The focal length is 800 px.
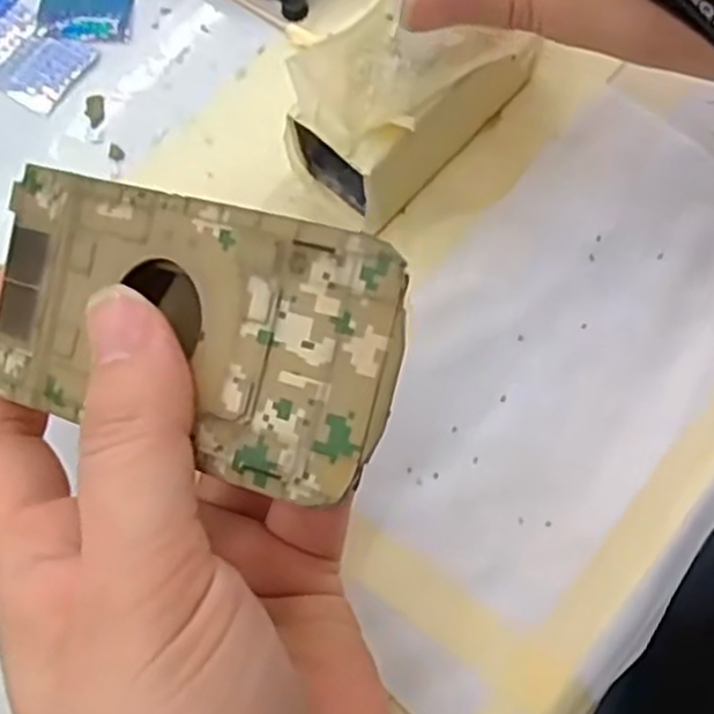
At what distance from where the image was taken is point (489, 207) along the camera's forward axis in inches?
9.82

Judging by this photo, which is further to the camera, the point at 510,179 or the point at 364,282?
the point at 510,179

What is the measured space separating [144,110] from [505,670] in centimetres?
20.3

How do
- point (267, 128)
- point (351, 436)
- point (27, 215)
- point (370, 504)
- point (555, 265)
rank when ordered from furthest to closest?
point (267, 128) → point (555, 265) → point (370, 504) → point (27, 215) → point (351, 436)

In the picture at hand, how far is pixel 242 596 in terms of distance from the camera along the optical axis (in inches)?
5.55

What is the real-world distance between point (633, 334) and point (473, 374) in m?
0.049

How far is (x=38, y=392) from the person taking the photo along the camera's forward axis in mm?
180

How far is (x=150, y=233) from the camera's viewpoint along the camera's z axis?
16.8cm

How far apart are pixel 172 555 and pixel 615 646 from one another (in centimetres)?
12.8

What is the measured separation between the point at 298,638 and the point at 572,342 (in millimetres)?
118

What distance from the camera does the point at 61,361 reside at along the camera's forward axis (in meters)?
0.178

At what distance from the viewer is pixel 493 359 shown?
0.231 metres

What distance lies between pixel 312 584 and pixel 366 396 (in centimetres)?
5.8

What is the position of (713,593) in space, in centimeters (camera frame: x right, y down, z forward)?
(16.6, 11.0, 34.0)

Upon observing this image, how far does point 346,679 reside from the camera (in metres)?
0.158

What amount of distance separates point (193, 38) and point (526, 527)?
190 millimetres

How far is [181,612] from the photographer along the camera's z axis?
13.2 centimetres

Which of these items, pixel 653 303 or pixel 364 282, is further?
pixel 653 303

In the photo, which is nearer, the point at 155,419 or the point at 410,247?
the point at 155,419

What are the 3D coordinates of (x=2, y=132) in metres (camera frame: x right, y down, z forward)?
(-0.106, -0.066, 0.275)

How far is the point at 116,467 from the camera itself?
14.1 cm

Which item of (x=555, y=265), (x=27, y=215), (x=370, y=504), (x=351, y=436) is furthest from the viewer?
(x=555, y=265)

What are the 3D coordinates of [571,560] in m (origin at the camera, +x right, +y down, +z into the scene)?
(0.059, 0.057, 0.207)
